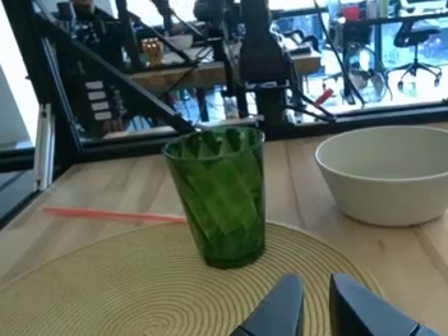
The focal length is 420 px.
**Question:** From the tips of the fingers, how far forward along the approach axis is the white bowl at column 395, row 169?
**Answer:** 41.3 centimetres

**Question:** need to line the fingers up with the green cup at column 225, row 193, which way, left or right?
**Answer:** left

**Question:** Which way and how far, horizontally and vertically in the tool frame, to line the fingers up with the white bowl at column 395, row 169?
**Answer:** right: 12.6 centimetres and down: 6.2 centimetres

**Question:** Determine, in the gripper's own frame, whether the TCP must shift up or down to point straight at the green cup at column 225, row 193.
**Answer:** down

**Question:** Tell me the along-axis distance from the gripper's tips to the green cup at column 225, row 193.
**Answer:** 23.6 centimetres

